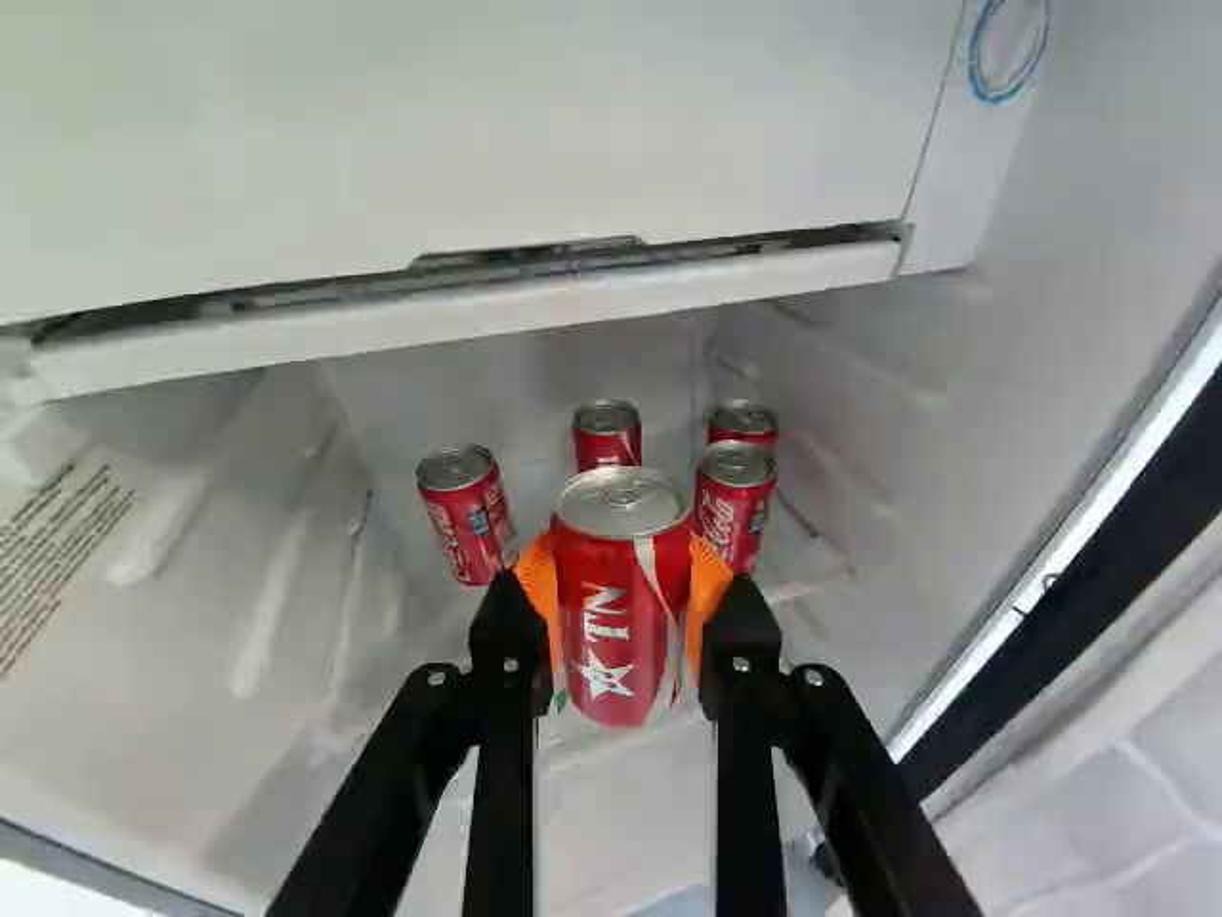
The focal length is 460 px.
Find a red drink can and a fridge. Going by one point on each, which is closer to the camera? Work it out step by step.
Red drink can: pixel (604, 425), depth: about 36.2 cm
Fridge: pixel (325, 243), depth: about 13.5 cm
Compare the depths: 13.5 < 36.2
Closer: fridge
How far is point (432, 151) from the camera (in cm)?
13.0
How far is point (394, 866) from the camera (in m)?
0.093
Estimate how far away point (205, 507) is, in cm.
22.3
